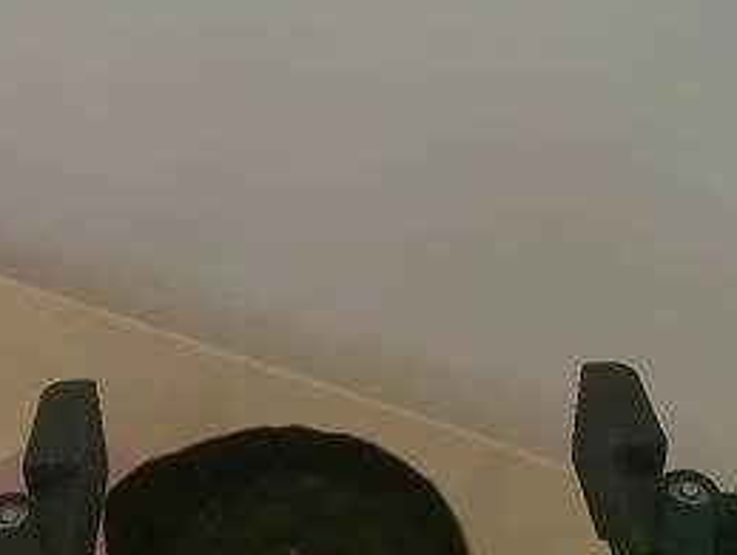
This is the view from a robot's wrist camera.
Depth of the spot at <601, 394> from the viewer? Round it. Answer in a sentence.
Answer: Measured from the camera, the spot at <601, 394> is 17 centimetres away.
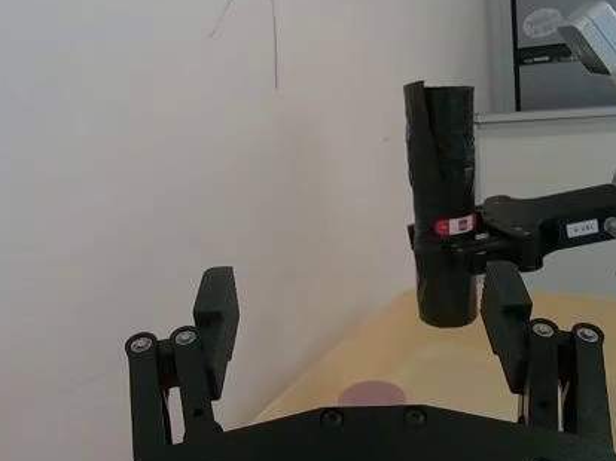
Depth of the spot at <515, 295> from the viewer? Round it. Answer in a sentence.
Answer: Measured from the camera, the spot at <515, 295> is 16 centimetres away.
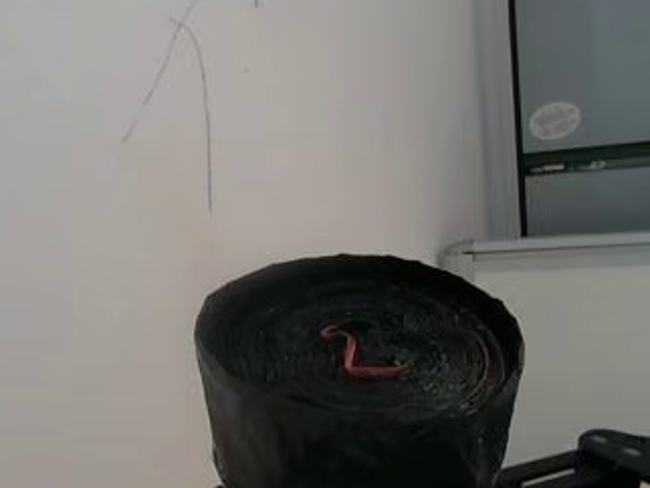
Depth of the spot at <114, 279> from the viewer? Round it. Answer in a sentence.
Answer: Measured from the camera, the spot at <114, 279> is 39 centimetres away.
